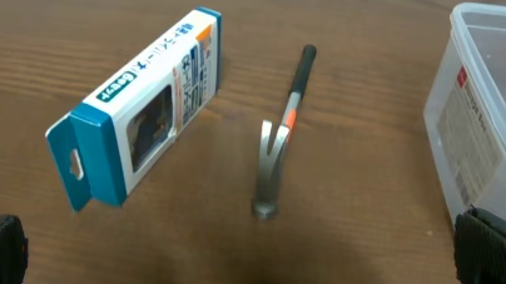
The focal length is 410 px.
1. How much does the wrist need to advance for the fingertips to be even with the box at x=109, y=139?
11.8 centimeters
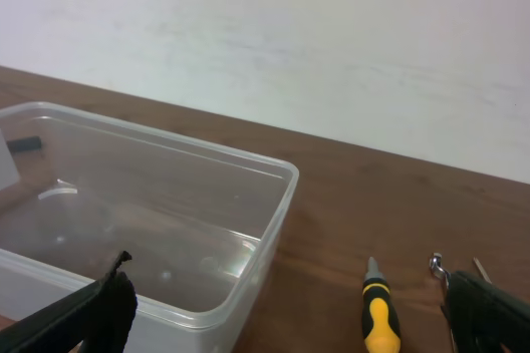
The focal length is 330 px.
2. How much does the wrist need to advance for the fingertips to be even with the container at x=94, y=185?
27.2 centimeters
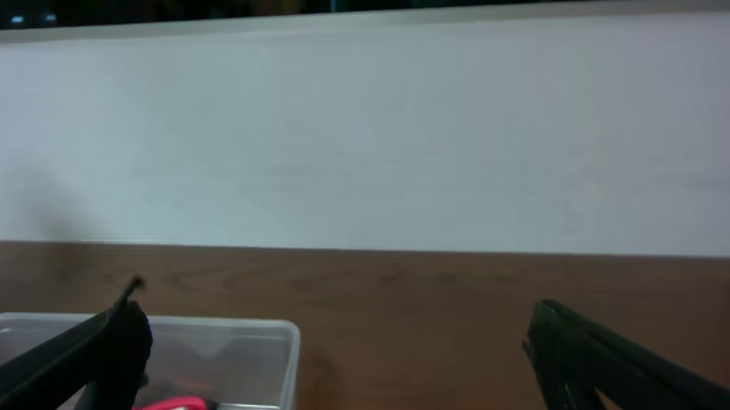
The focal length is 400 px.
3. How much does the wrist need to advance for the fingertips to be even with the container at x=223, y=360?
20.3 centimeters
